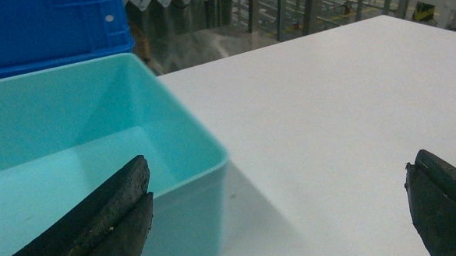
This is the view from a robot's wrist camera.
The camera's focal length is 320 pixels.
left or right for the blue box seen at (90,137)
left

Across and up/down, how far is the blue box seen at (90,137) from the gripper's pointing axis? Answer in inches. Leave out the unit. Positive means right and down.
[-8.5, 7.1]

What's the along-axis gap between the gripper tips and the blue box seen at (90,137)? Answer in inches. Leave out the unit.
9.7

